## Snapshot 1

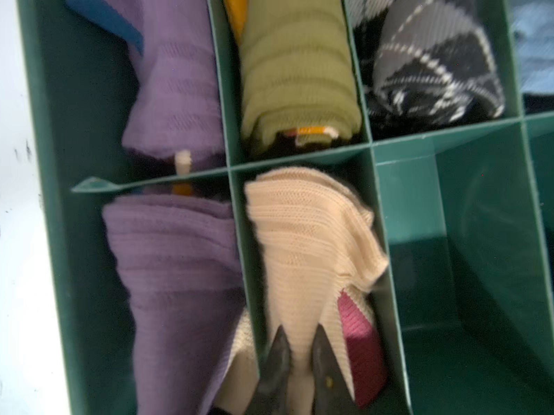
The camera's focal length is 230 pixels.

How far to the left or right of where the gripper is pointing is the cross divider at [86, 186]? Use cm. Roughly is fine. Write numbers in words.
Eight centimetres to the left.
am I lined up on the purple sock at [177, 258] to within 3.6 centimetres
No.
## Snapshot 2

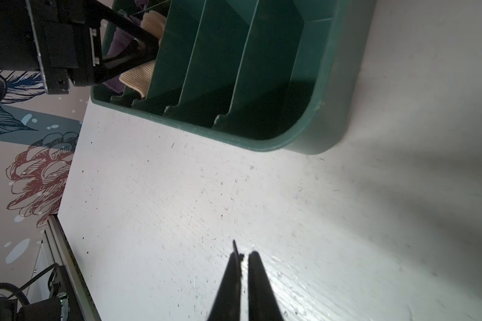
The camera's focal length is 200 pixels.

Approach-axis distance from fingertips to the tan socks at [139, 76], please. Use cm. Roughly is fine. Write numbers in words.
Sixteen centimetres.
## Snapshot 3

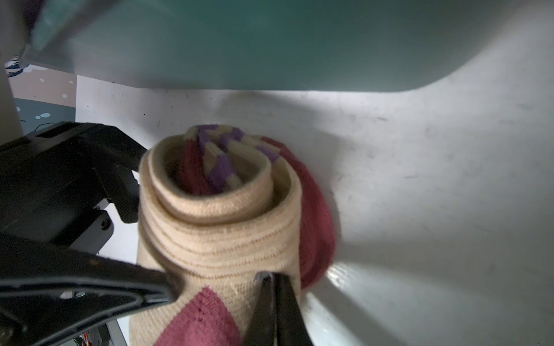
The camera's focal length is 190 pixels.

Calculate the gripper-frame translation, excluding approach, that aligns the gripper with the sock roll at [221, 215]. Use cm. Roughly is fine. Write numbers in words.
Two centimetres to the left and four centimetres up.
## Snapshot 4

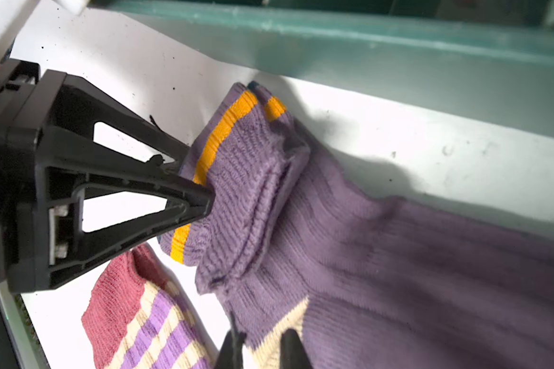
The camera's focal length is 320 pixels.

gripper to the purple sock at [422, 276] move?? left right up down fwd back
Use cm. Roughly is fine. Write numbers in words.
Six centimetres to the right, one centimetre up and two centimetres forward.
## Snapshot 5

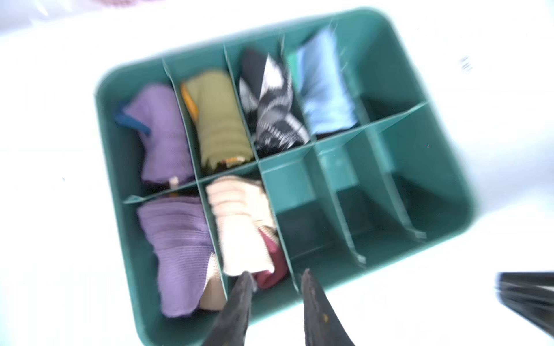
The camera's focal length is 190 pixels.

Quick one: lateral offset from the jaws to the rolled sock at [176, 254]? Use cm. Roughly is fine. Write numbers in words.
Eight centimetres to the left.
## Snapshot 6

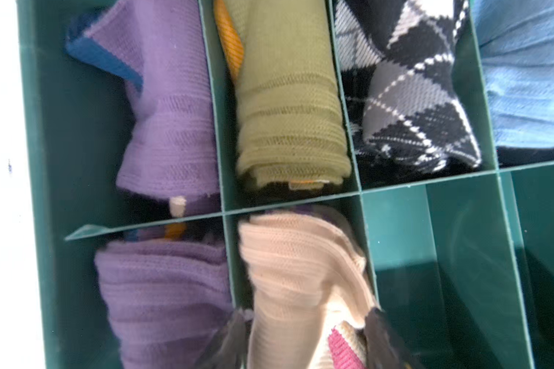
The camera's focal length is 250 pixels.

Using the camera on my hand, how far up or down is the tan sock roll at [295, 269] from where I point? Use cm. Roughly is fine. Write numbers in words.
Two centimetres up.
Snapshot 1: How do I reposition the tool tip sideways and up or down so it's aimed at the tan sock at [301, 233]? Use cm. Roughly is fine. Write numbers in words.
Zero centimetres to the right and four centimetres up.
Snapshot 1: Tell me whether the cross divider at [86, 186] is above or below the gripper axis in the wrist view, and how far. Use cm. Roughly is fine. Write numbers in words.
Five centimetres up.
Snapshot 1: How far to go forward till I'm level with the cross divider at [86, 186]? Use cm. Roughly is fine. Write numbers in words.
Two centimetres.
